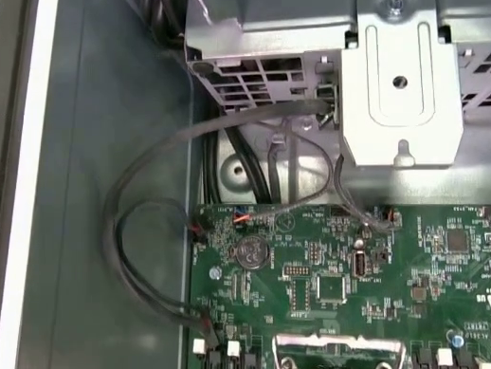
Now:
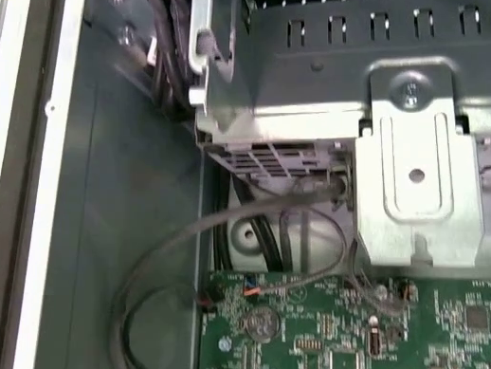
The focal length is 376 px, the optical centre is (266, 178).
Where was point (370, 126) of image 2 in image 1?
[355, 39]
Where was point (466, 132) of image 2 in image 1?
[448, 41]
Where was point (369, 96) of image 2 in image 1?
[354, 9]
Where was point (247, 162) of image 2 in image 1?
[236, 91]
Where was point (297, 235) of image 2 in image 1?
[285, 171]
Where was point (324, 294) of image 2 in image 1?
[312, 223]
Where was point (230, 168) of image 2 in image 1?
[219, 99]
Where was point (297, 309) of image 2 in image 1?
[285, 238]
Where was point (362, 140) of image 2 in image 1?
[348, 52]
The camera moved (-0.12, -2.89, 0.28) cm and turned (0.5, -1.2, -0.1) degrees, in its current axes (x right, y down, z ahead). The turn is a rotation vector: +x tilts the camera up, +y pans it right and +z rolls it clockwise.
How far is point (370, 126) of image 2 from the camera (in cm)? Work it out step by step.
Match in image 1: (355, 39)
Lens distortion: small
With the camera's turn undone = (355, 39) rotated by (-0.5, 1.2, 0.1) degrees = (363, 42)
Shift in y = 42 - 126 = -84 px
Pixels from centre = 42 - 178 = -136 px
Depth = (focal length · move down - pixels from centre · move ahead) / shift = (376 · (-2.89) - (-136) · 0.28) / (-84) = (-1086.64 - (-38.08)) / (-84) = -1048.56 / (-84) = 12.5 cm
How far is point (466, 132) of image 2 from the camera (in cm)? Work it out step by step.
Match in image 1: (448, 41)
Lens distortion: small
With the camera's turn undone = (448, 41) rotated by (-0.5, 1.2, 0.1) degrees = (457, 44)
Shift in y = 44 - 132 = -88 px
Pixels from centre = 44 - 178 = -134 px
Depth = (focal length · move down - pixels from centre · move ahead) / shift = (376 · (-2.89) - (-134) · 0.28) / (-88) = (-1086.64 - (-37.52)) / (-88) = -1049.12 / (-88) = 11.9 cm
